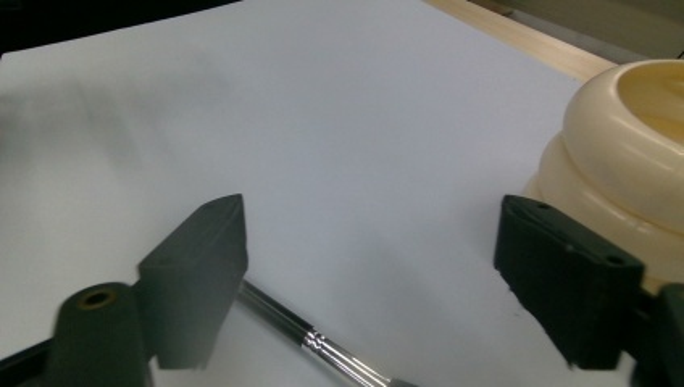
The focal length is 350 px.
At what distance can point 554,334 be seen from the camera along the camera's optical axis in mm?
77

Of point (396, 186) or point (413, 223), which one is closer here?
point (413, 223)

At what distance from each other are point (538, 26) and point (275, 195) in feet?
5.330

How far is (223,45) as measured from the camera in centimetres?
41.0

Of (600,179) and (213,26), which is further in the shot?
(213,26)

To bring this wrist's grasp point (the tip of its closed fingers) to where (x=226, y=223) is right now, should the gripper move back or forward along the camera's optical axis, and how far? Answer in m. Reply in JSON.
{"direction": "back", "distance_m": 0.032}

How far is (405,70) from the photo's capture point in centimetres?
35.9

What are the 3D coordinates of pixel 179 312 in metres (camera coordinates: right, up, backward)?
(-0.030, -0.022, -0.065)

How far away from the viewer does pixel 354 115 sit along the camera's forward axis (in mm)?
312

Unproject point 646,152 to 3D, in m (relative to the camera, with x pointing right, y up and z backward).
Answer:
(0.121, 0.016, -0.138)

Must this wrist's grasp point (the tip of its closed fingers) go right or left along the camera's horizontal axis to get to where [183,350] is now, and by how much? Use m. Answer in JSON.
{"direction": "left", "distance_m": 0.040}

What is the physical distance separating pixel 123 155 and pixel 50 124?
0.325 ft

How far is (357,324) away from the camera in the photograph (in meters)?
0.189

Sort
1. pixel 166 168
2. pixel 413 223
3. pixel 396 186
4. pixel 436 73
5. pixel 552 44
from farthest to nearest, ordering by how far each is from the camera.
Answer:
pixel 552 44, pixel 436 73, pixel 166 168, pixel 396 186, pixel 413 223

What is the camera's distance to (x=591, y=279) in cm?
6.7

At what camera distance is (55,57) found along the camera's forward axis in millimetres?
412

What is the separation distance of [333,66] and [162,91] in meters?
0.176

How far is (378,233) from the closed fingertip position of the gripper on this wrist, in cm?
11.8

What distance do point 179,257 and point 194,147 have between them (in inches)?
9.76

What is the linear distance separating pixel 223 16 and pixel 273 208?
1.142 ft

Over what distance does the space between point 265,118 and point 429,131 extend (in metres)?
0.145

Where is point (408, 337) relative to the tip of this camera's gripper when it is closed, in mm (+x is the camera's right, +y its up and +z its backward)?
(27, -70, -71)

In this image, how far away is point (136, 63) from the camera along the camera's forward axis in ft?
1.282

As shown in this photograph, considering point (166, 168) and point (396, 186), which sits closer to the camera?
point (396, 186)

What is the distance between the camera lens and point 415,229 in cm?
22.9

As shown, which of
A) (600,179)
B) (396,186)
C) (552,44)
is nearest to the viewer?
(600,179)

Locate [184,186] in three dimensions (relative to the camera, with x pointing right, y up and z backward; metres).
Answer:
(-0.118, 0.005, -0.262)
